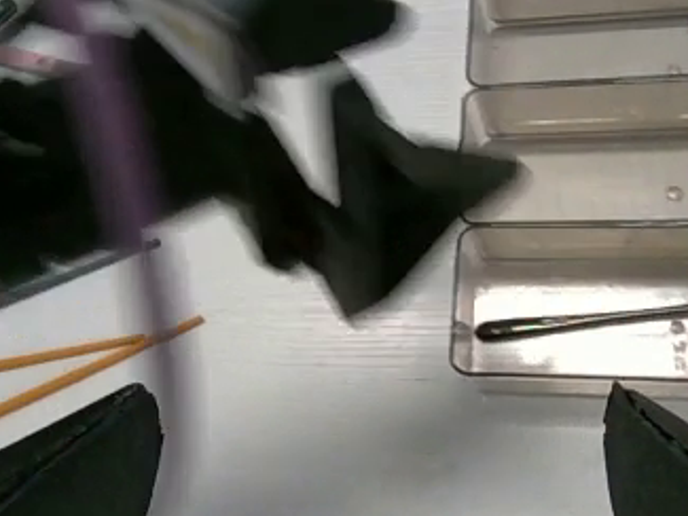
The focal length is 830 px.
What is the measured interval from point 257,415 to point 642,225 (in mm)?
245

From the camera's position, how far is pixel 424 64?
532 mm

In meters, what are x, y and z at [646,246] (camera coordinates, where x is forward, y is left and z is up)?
(0.452, -0.169, 0.007)

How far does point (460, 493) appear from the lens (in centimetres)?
44.4

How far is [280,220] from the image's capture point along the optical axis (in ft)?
0.893

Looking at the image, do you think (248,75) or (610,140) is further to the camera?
(610,140)

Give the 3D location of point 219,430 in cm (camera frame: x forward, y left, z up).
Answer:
(49.7, 7.4, -10.3)

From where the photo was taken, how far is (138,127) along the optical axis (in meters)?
0.239

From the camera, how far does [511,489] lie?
0.436 m

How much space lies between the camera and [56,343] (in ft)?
1.800

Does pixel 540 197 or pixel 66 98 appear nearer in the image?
pixel 66 98

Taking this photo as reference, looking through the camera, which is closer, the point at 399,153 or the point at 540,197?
the point at 399,153

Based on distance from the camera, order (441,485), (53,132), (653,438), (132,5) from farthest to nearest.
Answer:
(441,485)
(53,132)
(132,5)
(653,438)

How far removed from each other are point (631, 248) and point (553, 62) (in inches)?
5.07

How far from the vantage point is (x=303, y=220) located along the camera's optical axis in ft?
0.882

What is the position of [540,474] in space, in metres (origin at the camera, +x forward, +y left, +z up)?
(0.434, -0.106, -0.117)

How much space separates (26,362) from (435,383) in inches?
10.58

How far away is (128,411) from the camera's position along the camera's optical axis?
0.136m

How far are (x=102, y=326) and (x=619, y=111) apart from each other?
0.347m

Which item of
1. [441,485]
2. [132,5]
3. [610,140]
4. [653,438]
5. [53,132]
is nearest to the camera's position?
[653,438]

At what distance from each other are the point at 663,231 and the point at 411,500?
8.07 inches

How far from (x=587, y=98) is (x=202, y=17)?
333mm

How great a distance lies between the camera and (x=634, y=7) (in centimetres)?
49.0
